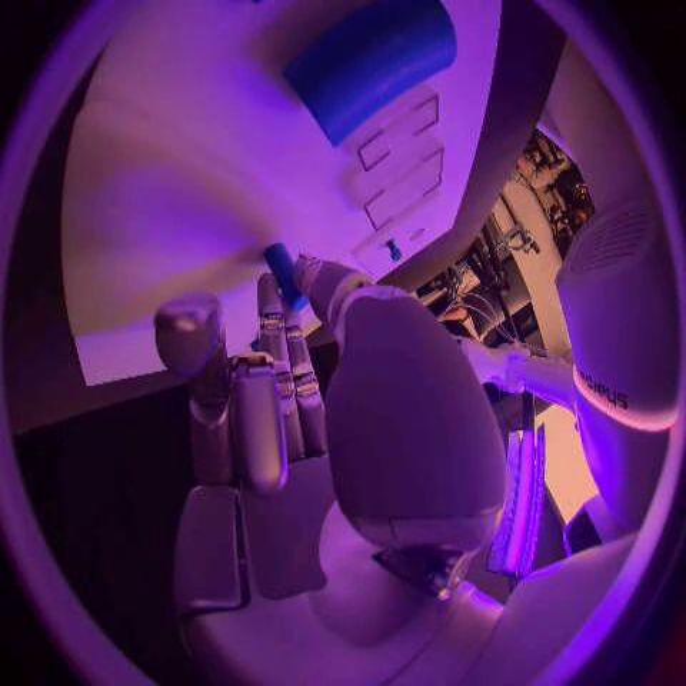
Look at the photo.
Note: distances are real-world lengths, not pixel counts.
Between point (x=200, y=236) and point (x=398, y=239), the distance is 21 centimetres.
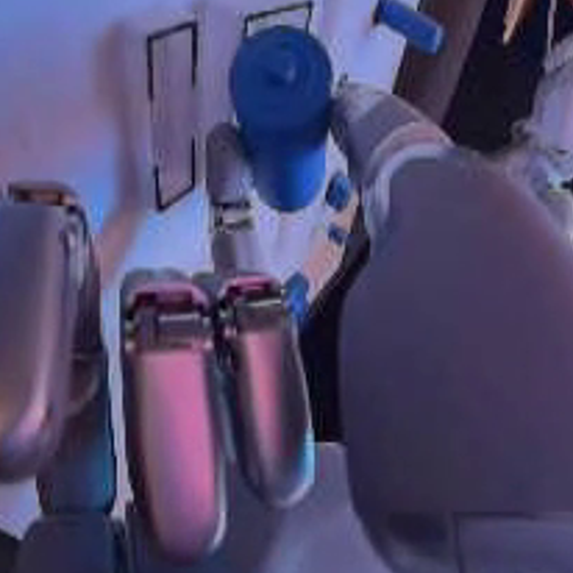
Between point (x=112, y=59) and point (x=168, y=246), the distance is 8 centimetres.
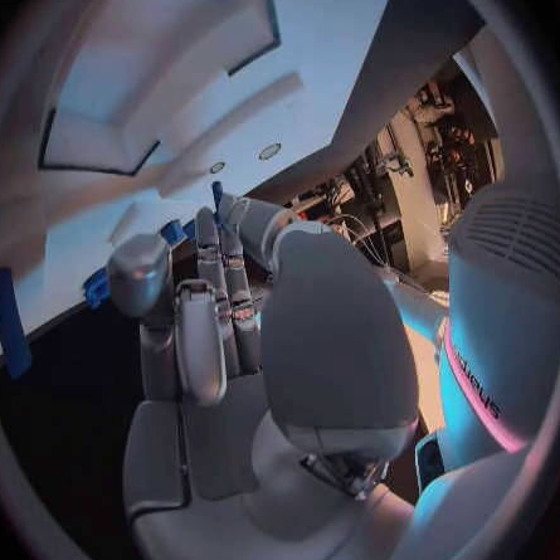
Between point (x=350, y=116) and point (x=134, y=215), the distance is 23 centimetres.
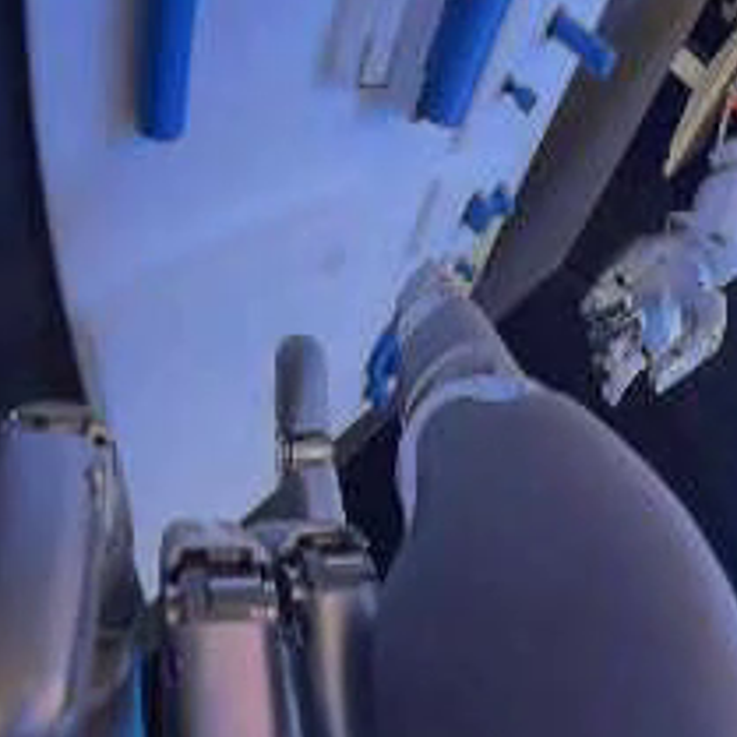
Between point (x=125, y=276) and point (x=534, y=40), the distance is 26 centimetres.
